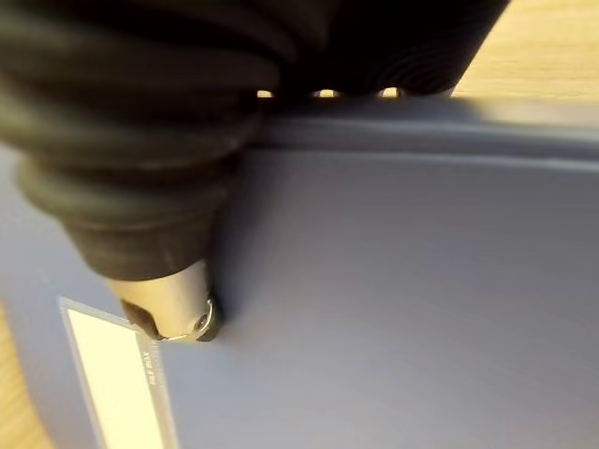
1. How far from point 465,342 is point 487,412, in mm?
Roughly 23 millimeters in a straight line.
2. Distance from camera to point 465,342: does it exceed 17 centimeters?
No.
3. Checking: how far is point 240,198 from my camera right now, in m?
0.09 meters or so.
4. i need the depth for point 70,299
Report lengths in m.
I'd estimate 0.16 meters.
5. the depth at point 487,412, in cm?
8 centimeters or so.
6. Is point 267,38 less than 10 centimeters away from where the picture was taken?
Yes.
